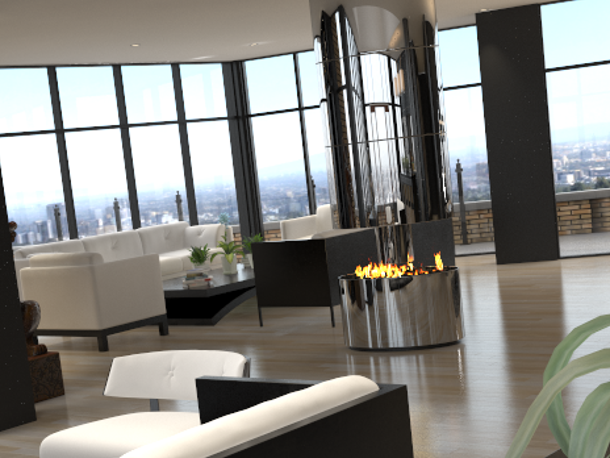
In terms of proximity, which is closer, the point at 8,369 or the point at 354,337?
the point at 8,369

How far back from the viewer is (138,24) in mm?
10191

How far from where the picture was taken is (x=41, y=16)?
896cm

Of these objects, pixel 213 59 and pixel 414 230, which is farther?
pixel 213 59

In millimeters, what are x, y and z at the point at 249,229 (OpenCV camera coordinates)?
(-728, 12, 15076)

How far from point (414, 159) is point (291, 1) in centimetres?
256

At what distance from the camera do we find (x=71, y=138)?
12.8 meters

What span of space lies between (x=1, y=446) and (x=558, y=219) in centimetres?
803

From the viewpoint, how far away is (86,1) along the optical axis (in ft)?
28.0

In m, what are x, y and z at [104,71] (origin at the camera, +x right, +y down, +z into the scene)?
(-2.29, -1.79, 13.28)

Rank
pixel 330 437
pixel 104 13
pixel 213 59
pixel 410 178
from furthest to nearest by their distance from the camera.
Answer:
pixel 213 59 → pixel 104 13 → pixel 410 178 → pixel 330 437

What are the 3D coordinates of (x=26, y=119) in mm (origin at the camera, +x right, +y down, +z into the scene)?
(-2972, -1176, 12343)

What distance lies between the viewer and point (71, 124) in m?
12.8

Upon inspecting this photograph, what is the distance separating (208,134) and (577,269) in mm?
5023

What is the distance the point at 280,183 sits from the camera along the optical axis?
49.4 feet

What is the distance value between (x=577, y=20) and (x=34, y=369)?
7567mm

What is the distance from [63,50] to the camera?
11.4 m

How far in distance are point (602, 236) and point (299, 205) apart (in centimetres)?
392

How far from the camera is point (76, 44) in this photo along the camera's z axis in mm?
11022

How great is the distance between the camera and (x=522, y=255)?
13024 millimetres

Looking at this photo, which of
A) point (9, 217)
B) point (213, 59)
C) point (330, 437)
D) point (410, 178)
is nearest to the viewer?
point (330, 437)

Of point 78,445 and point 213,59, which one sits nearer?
point 78,445

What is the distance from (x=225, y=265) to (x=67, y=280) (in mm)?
2235
